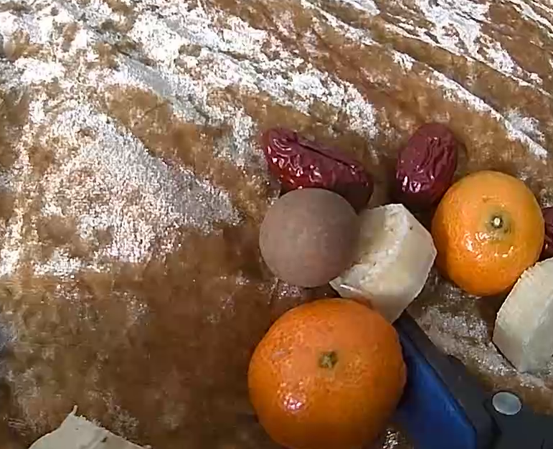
Q1. Tell me the distance between the camera and the spot at pixel <316, 439>. Report lengths in millimetres. Reply in plain English.
A1. 81 mm, roughly.

Q2. Which of these two is further from the camera: the brown velvet cloth located at <95, 112>, the spot at pixel <69, 364>? Reply in plain English.
A2. The brown velvet cloth located at <95, 112> sits farther back.

Q3. How much distance lies between the spot at pixel <478, 300> and the brown velvet cloth located at <95, 112>, point to point, in millimetres? Reply in plain English.
A3. Looks like 120 mm.

Q4. Please compute the straight-line distance between the spot at pixel <76, 367> and the spot at pixel <69, 364>. Report lengths in millimetres. Reply in plain English.
A4. That's roughly 2 mm.

Q5. If you stretched a string from the spot at pixel <316, 439> straight to the spot at pixel <227, 265>, how long would it be, in millimetres? Reply in plain English.
A5. ~47 mm

Q6. The spot at pixel <335, 91> is how far from the camera, in millimetres? Reply in plain English.
A6. Estimated at 135 mm.

Q7. From the camera, how far is the spot at pixel <227, 265>, in millimetres? Reply in plain English.
A7. I'd estimate 107 mm.

